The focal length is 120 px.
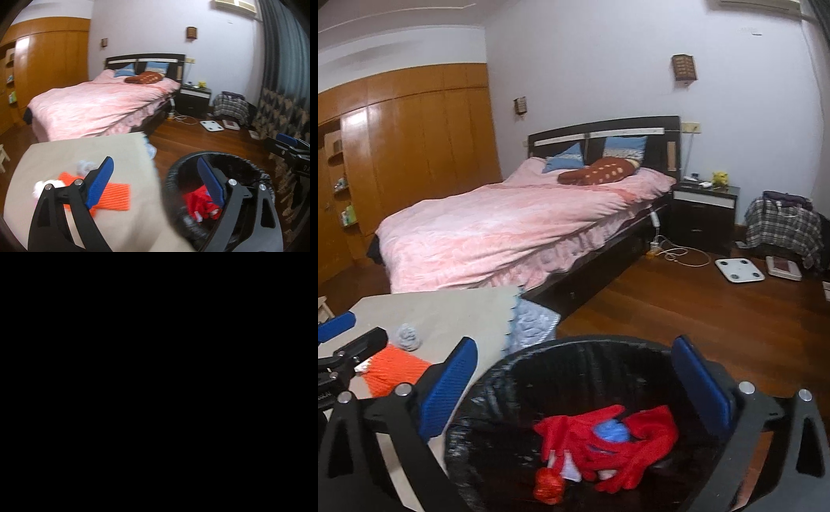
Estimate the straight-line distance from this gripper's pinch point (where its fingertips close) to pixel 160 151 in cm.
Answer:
104.5

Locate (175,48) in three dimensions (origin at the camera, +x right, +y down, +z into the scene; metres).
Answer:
(0.357, -1.472, 1.847)

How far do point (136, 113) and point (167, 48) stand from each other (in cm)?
167.3

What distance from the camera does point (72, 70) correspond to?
243.8cm

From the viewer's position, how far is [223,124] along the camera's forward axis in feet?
5.60

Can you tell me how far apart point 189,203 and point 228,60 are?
2202 millimetres

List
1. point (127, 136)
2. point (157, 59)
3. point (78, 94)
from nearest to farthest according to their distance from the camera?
1. point (127, 136)
2. point (78, 94)
3. point (157, 59)

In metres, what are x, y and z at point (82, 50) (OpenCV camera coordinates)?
(-2.149, -2.243, 2.441)

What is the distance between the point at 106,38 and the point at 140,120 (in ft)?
8.98

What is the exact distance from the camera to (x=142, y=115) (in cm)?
113.4

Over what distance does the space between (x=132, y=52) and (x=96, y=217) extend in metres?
2.77

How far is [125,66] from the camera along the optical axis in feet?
7.63

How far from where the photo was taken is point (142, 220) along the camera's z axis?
0.19 m

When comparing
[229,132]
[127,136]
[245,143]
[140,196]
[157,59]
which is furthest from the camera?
[157,59]

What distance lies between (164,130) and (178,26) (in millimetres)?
1976

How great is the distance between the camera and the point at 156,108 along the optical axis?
4.599 feet

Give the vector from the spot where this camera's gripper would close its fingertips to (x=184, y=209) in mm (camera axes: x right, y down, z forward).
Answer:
(57, 125, 54)

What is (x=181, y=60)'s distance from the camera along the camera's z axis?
6.170 feet

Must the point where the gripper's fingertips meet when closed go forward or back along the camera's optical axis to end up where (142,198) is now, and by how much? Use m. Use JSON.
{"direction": "forward", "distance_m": 0.107}

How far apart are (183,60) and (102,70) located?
2166 mm

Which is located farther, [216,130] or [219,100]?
[219,100]

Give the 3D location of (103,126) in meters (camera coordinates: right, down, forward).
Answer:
(-0.322, -0.001, 0.681)

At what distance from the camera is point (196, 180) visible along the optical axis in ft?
1.19

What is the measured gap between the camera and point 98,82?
73.83 inches

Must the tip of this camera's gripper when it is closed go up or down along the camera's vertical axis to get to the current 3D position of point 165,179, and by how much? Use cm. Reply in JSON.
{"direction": "down", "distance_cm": 9.2}

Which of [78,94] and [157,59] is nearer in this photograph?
[78,94]

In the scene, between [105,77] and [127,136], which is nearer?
[127,136]
